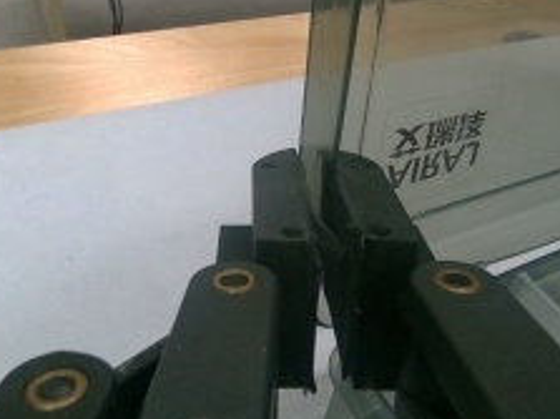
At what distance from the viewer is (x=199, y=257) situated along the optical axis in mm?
173

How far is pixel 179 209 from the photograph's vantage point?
7.38 inches

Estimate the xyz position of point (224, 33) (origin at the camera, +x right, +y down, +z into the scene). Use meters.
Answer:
(-0.034, -0.107, 0.327)

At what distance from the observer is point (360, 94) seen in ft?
0.36

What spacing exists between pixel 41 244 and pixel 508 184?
14.5 centimetres

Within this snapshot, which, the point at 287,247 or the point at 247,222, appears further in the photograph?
the point at 247,222

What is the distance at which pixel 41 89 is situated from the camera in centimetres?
26.3

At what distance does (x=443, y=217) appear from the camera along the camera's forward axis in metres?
0.15

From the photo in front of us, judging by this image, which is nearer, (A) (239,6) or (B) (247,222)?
(B) (247,222)

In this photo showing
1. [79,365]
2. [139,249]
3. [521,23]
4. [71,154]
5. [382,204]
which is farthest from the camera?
[71,154]

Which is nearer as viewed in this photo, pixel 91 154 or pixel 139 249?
pixel 139 249

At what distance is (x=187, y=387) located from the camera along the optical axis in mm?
56

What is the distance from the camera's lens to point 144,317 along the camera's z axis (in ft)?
0.51

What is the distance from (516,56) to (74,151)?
15.2cm

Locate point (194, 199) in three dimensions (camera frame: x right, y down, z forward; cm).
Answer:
(-3.0, -0.4, 19.2)

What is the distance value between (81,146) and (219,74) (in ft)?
0.37

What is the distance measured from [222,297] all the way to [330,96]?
55mm

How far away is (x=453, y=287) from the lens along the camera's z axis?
0.07m

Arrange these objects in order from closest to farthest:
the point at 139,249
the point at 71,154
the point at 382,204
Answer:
the point at 382,204 → the point at 139,249 → the point at 71,154

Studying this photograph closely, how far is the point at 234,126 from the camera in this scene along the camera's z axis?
0.738 feet

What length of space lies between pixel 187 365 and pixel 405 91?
8.3 centimetres

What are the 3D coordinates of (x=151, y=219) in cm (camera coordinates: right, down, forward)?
(-4.3, 0.3, 18.2)

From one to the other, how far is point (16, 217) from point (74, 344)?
0.178ft
